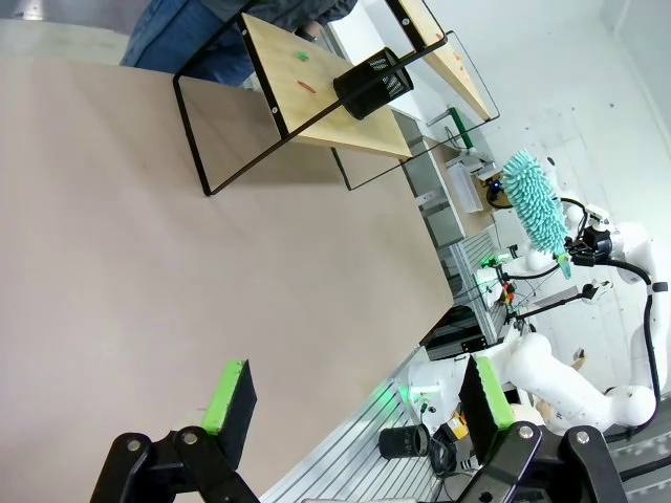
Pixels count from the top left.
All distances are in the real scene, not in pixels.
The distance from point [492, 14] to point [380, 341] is 356.7 cm.
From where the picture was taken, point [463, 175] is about 240.8 cm away.
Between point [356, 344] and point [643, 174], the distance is 378.4 cm.
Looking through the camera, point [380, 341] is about 75.3 cm away.
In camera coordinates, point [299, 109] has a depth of 43.5 cm.
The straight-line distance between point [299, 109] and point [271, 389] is 36.4 cm.
